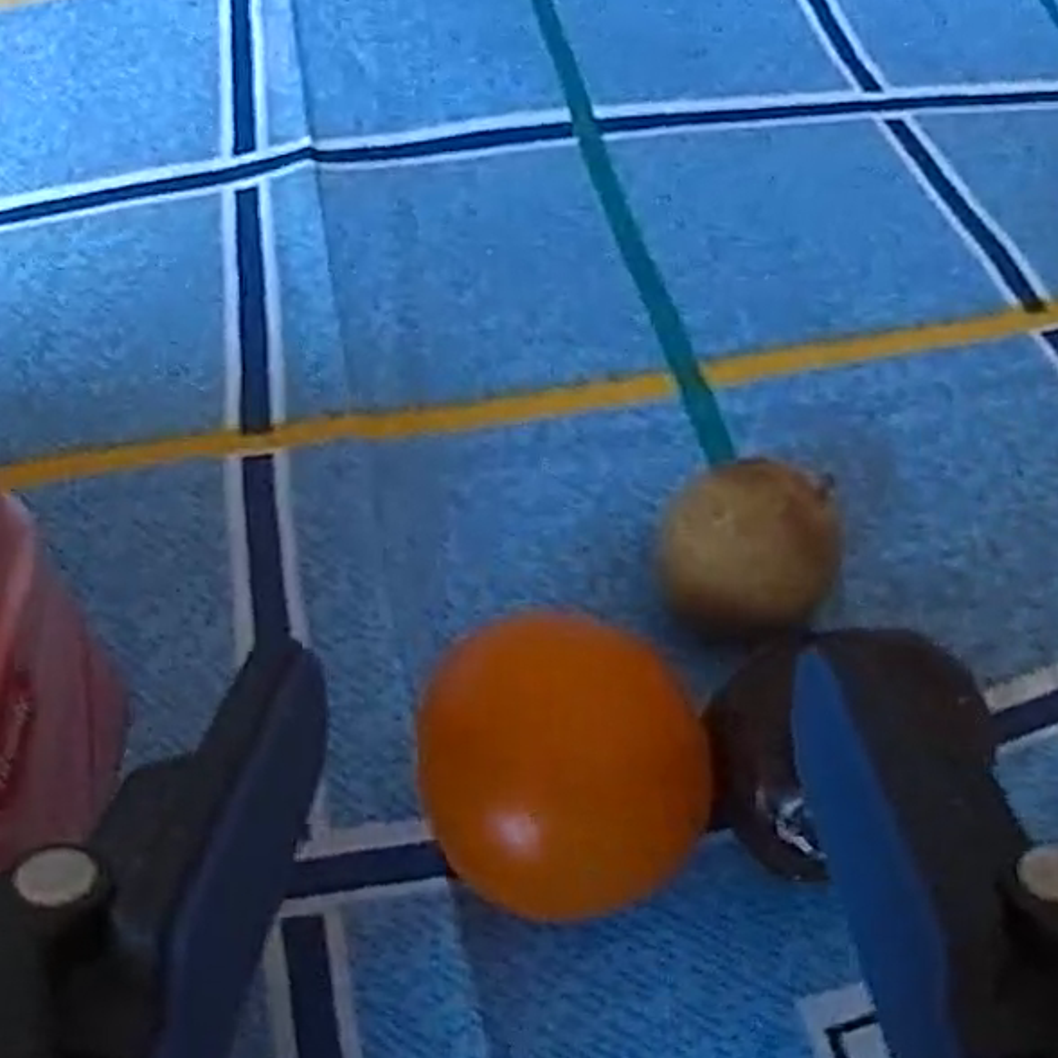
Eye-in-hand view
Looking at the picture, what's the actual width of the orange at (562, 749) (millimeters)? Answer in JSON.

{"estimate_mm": 34}

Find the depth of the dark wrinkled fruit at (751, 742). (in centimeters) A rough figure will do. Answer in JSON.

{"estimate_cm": 13}

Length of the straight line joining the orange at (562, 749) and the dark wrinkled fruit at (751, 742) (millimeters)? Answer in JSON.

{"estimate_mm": 25}

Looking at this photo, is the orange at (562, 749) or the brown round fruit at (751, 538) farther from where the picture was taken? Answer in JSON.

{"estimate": "brown round fruit"}

